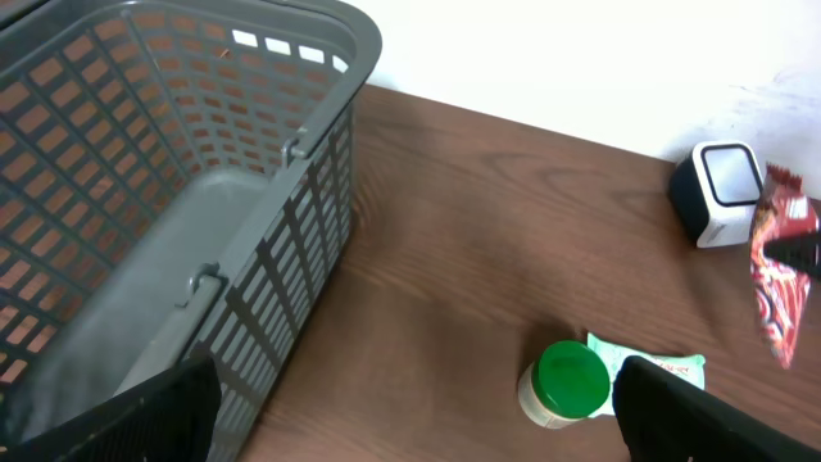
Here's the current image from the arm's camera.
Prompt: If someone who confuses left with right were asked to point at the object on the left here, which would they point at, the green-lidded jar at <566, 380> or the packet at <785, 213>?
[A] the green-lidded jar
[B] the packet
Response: B

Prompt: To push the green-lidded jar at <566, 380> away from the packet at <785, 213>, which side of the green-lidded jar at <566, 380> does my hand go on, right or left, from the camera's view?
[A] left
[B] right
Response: B

